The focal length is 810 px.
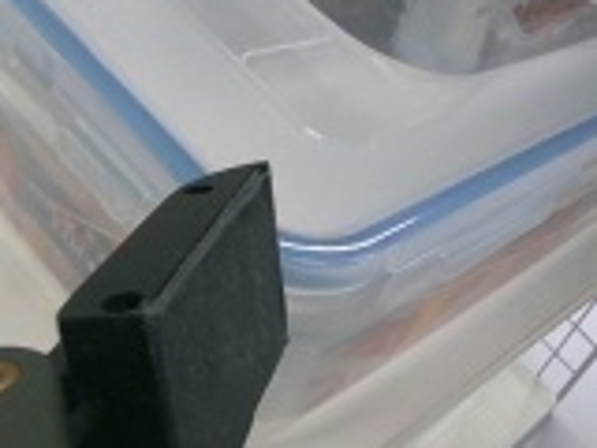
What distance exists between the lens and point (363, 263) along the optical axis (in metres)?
0.133

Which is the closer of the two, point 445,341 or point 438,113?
point 438,113

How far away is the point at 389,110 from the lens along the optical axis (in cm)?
16.0

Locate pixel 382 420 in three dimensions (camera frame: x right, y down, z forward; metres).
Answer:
(0.020, 0.046, 0.190)

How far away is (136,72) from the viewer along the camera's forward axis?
15.0 centimetres

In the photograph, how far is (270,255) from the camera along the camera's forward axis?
105 millimetres

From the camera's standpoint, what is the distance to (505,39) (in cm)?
16.8

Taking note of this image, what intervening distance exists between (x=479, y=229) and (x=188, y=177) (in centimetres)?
5.3

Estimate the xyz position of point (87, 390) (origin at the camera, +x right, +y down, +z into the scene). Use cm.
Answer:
(-1.8, 1.5, 7.9)

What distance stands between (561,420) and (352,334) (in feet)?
1.154

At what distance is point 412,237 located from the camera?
13.8cm

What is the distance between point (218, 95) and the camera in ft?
0.496

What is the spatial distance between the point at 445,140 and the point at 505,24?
0.091 feet

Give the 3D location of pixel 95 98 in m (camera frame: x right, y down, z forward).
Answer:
(-0.032, -0.020, 0.143)

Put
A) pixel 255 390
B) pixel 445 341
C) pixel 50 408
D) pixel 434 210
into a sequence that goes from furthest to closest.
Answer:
pixel 445 341, pixel 434 210, pixel 255 390, pixel 50 408

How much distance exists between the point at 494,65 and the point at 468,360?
8.0 cm

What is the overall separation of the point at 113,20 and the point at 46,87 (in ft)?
0.060

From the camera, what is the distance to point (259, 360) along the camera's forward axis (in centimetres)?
10.1

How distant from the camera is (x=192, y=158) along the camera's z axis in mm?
137

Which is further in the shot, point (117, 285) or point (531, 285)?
point (531, 285)

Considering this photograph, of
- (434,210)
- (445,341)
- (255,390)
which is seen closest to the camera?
(255,390)

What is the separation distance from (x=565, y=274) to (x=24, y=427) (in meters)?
0.204

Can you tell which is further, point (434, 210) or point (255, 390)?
point (434, 210)
